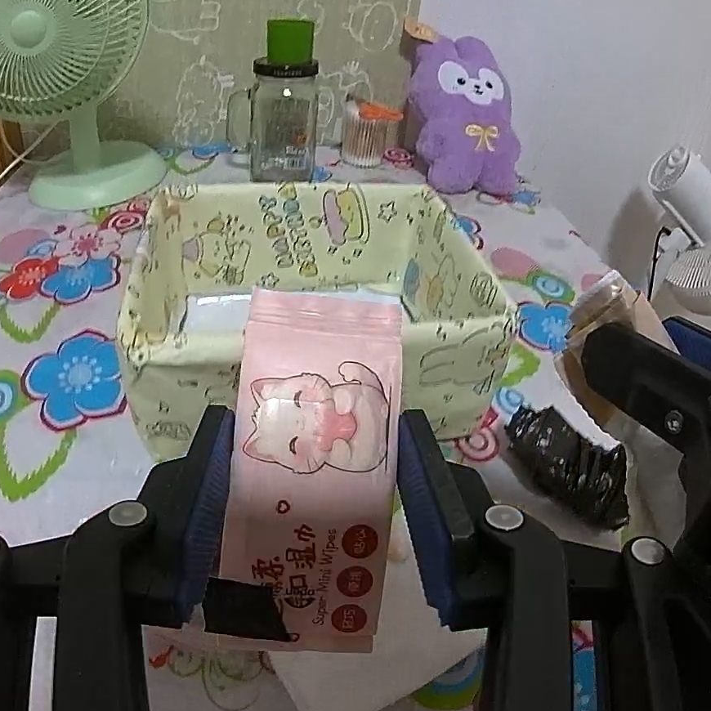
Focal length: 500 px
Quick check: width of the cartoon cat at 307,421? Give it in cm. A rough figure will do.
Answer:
Best guess: 3 centimetres.
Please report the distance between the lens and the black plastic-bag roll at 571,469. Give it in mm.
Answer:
Roughly 245 millimetres from the viewpoint.
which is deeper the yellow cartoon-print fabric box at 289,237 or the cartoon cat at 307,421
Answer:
The yellow cartoon-print fabric box lies farther out.
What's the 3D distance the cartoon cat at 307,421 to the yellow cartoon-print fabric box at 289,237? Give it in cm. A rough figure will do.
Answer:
That's roughly 25 centimetres.
